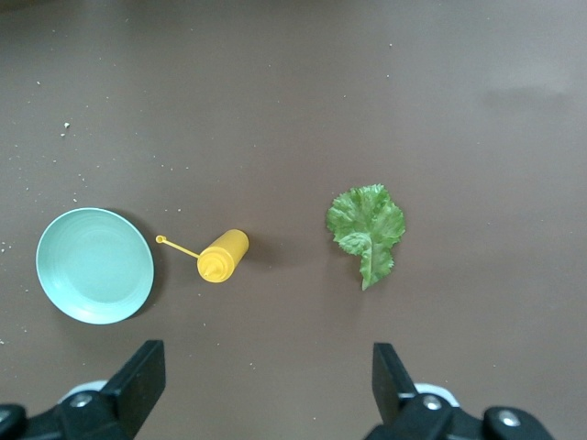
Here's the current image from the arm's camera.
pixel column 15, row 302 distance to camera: 62.3 cm
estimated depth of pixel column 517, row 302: 58.7 cm
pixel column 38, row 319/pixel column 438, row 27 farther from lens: pixel column 38, row 319
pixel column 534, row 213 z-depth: 56.6 cm
